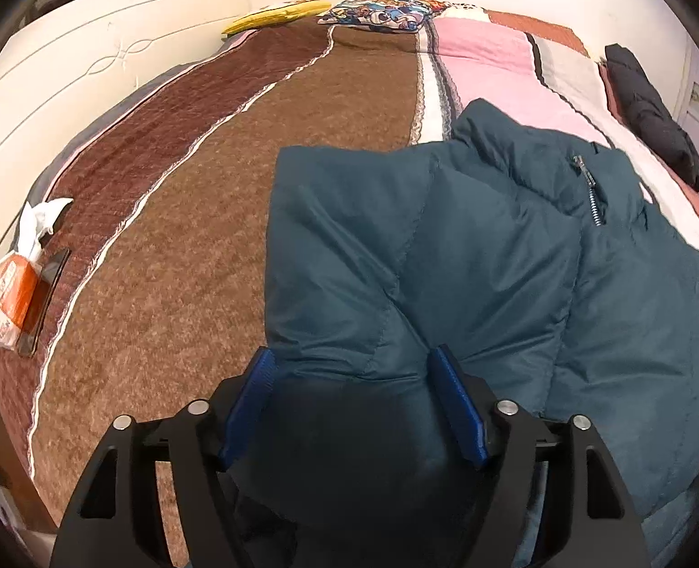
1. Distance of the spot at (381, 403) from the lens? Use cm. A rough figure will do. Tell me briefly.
Roughly 10 centimeters.
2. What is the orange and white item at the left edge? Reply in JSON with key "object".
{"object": "pack of tissues"}
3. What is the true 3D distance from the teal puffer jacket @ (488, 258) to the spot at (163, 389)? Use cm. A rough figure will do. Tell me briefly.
Approximately 20 centimeters.
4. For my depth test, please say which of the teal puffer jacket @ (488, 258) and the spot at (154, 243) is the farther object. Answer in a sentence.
The spot at (154, 243) is farther.
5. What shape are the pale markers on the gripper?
The pale markers on the gripper are round.
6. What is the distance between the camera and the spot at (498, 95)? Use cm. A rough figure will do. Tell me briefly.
About 39 centimeters from the camera.
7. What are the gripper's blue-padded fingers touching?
a dark teal jacket
